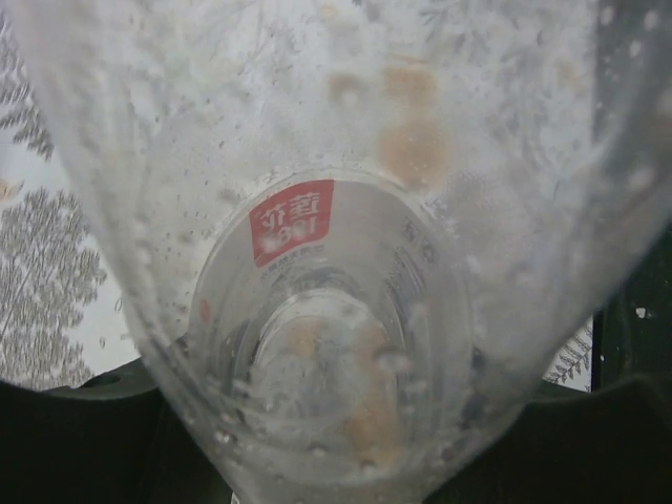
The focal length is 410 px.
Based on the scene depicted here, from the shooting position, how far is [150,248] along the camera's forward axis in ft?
0.712

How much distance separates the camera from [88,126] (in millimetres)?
213

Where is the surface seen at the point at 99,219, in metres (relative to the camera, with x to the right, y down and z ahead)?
(-0.116, -0.018, 0.207)

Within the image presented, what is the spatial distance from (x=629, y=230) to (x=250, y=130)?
0.725 feet

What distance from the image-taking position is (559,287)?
0.224 m

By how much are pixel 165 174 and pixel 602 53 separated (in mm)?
268

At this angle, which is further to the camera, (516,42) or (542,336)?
(516,42)

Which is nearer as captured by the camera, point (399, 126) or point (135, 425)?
point (135, 425)

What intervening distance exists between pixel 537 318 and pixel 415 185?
0.097 metres

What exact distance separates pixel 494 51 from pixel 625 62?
0.084 meters

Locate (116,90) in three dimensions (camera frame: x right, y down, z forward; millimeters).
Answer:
(-113, -88, 218)

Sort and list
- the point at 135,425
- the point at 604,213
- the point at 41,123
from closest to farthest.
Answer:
1. the point at 135,425
2. the point at 41,123
3. the point at 604,213

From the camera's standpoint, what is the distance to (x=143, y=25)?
225 millimetres

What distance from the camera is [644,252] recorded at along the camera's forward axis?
232mm

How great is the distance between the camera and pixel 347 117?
0.745ft

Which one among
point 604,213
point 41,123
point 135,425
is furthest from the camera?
point 604,213

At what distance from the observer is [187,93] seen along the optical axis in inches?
8.70

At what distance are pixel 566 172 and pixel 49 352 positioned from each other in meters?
0.288

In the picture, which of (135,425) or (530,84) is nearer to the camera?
(135,425)

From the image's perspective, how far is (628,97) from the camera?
0.805 ft

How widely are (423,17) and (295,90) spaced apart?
0.091 m

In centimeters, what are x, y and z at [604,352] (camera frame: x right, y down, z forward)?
(15.1, 5.3, 22.2)

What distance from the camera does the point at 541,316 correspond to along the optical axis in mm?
221
